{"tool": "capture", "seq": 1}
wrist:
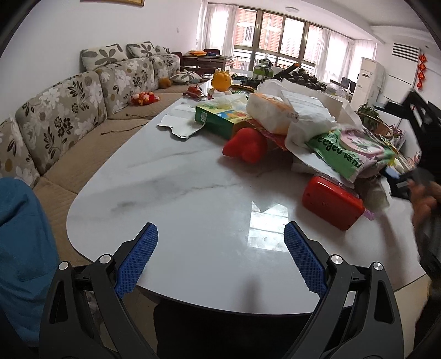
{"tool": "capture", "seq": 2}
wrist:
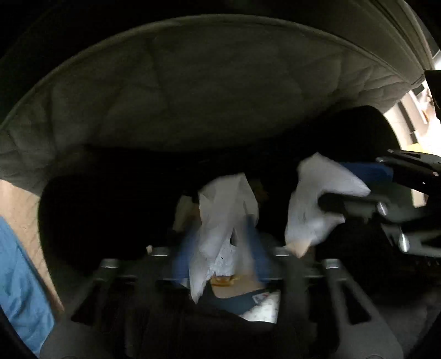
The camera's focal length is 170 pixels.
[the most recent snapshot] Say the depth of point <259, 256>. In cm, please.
Depth: 8.0 centimeters.
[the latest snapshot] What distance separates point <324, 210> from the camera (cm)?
It's about 8.3 centimeters away.
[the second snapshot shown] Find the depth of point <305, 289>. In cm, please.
Close to 5.3 centimeters.
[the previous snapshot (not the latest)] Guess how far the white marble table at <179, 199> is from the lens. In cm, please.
About 16.8 centimeters.
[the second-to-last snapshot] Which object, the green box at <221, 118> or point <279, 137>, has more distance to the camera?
The green box at <221, 118>, it's more distant.
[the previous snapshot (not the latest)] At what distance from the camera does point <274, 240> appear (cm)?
The depth is 14.3 centimeters.
